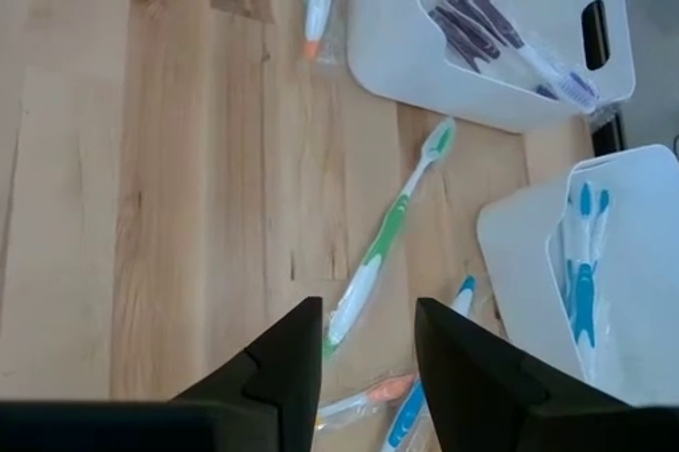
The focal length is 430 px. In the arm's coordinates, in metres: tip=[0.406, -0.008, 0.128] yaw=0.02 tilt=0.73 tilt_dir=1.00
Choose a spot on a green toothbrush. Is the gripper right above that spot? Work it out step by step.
Green toothbrush: pixel (389, 231)
Going straight down, the gripper lands at: (232, 328)
Gap right in the image ≈ 0.099 m
Gap up in the image ≈ 0.063 m
Image right, in the arm's axes = (cos(yaw), sin(yaw)) = (cos(0.02), sin(0.02)) = (1.000, 0.020)
Image up, in the arm's axes = (-sin(yaw), cos(yaw)) = (-0.020, 1.000)
Move = gap right × image right + gap up × image up = 0.099 × (1.000, 0.020) + 0.063 × (-0.020, 1.000) = (0.098, 0.065) m
Goal = tip + move = (0.406, -0.008) + (0.098, 0.065) = (0.504, 0.057) m
Length of the move = √(0.098² + 0.065²) = 0.118 m
Lined up (within 0.02 m)? 0.118 ≥ 0.02, so no
